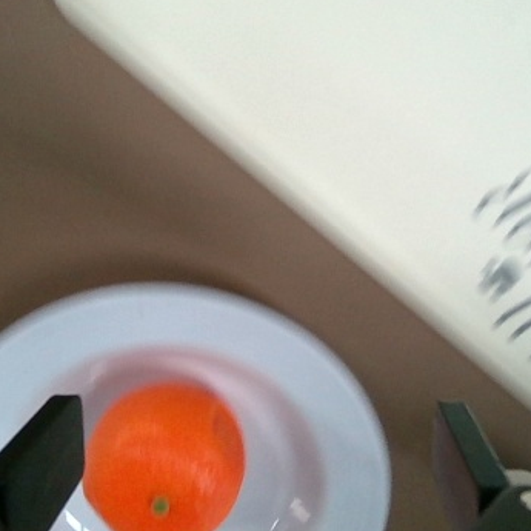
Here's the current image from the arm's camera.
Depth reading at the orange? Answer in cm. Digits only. 24
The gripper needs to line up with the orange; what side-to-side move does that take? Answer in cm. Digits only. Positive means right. -4
